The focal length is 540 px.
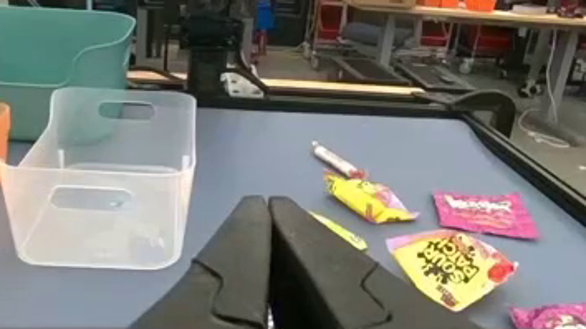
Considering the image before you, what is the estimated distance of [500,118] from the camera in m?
0.821

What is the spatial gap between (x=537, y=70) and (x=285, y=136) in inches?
154.35

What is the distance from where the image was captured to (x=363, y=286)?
7.2 centimetres

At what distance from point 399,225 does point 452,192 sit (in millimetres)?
104

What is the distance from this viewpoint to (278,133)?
679mm

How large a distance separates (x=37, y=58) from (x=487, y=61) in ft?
14.182

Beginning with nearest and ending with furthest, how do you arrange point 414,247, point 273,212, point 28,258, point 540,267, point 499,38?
point 273,212, point 28,258, point 414,247, point 540,267, point 499,38

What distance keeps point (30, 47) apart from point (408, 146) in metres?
0.505

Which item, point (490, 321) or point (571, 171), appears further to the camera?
point (571, 171)

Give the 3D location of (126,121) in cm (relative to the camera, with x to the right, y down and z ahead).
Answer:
(-16.9, -4.3, 52.6)

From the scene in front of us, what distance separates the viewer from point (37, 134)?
55.6 cm

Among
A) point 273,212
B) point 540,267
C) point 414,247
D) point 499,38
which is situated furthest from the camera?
point 499,38

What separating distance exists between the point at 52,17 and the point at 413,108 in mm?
514

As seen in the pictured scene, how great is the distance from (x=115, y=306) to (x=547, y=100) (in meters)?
4.035

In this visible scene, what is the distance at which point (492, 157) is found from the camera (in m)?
0.687

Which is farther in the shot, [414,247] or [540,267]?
[540,267]

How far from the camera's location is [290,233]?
0.291 ft

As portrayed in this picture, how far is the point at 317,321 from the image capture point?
74 millimetres

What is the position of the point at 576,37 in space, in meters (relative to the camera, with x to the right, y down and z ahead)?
(1.722, -0.790, 3.490)

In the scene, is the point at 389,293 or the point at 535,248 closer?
the point at 389,293

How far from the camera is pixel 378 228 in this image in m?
0.492

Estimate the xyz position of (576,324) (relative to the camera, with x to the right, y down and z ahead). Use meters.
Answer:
(0.186, 0.106, 0.393)

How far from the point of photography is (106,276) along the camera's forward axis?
0.376 metres
